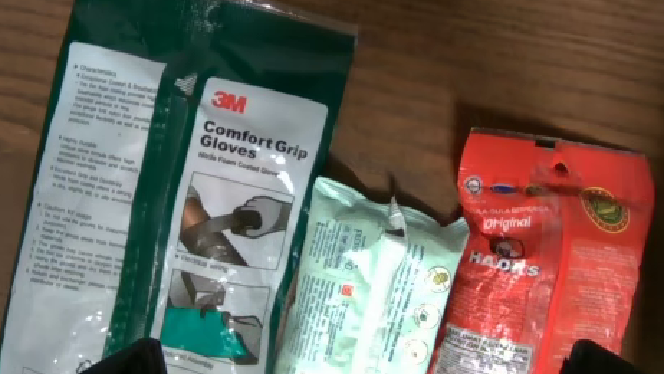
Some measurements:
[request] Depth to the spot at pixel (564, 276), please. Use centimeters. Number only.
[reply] 21.4
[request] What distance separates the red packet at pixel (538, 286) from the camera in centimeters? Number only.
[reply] 21.5
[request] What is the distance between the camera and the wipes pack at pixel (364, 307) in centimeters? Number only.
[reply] 22.3
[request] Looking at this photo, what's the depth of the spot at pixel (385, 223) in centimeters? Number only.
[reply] 22.6
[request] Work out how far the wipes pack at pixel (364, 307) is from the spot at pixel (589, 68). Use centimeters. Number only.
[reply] 17.9
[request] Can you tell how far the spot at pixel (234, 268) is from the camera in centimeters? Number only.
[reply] 22.6
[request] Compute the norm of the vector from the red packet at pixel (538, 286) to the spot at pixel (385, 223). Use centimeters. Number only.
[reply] 7.9
